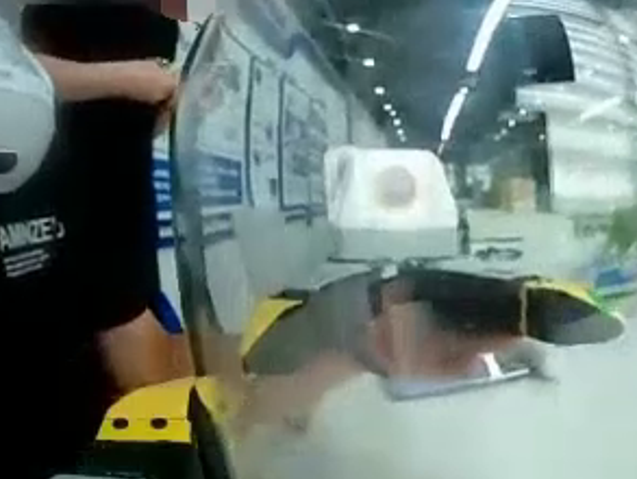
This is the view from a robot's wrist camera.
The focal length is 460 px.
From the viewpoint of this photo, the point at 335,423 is 0.080 m away.
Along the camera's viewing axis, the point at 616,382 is 0.067 m out.
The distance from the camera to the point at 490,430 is 0.071 m.
